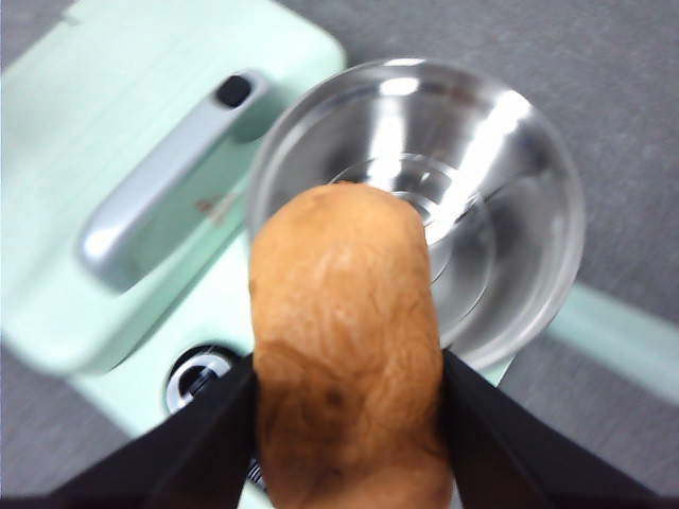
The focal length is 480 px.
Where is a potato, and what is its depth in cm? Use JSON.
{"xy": [346, 338], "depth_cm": 9.9}
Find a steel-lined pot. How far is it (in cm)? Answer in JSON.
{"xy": [500, 211], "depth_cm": 26.0}
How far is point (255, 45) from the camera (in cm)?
30.3
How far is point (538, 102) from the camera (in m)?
0.403
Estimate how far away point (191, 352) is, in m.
0.268
